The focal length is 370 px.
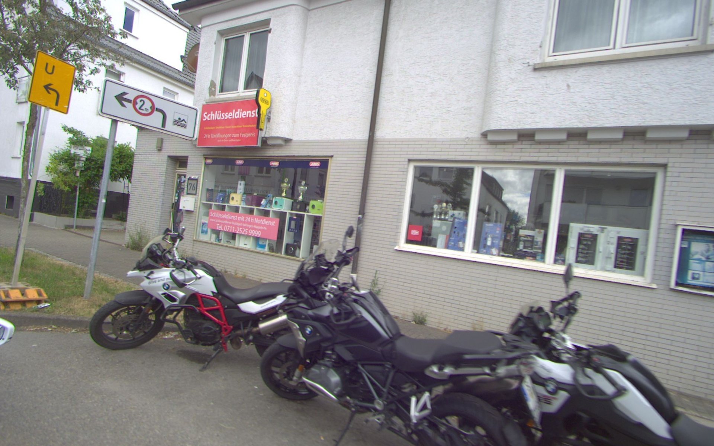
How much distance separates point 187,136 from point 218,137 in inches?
117

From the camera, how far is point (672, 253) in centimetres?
453

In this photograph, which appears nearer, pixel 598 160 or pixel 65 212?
pixel 598 160

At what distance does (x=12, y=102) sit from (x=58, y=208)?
5.37 metres

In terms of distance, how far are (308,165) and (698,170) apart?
6.01 metres

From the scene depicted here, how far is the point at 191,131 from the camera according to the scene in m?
5.64

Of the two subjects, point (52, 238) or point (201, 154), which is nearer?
point (201, 154)

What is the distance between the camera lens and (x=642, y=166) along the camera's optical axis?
189 inches

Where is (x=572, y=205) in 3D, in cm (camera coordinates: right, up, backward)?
(480, 60, -824)

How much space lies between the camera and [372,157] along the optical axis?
263 inches

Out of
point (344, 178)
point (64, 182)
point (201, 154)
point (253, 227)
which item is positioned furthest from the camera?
point (64, 182)

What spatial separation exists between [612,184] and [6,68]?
11487 mm

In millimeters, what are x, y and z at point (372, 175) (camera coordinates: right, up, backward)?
(249, 1016, -6699)

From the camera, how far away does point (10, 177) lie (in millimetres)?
15204

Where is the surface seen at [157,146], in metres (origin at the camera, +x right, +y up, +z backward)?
(-5.47, 2.25, -9.98)

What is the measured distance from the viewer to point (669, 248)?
455 cm

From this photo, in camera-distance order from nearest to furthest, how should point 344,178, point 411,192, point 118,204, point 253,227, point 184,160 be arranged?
point 411,192
point 344,178
point 253,227
point 184,160
point 118,204

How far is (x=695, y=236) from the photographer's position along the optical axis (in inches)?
177

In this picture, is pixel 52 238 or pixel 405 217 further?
pixel 52 238

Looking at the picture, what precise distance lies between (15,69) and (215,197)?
4.39m

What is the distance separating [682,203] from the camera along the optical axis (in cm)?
450

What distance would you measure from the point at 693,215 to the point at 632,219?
12.0ft

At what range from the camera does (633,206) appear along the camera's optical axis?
770cm
